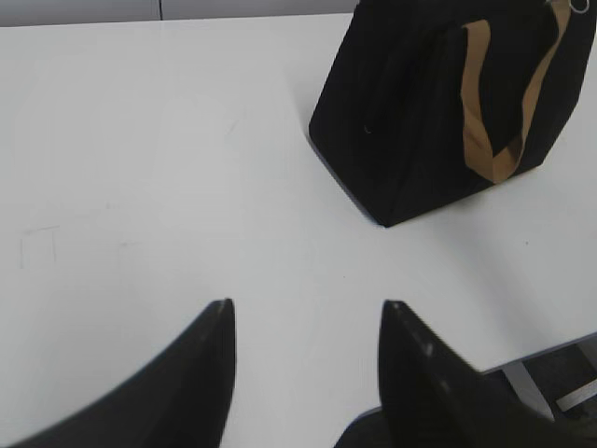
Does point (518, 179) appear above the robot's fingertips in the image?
Yes.
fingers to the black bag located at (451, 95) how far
259 mm.
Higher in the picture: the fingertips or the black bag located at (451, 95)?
The black bag located at (451, 95).
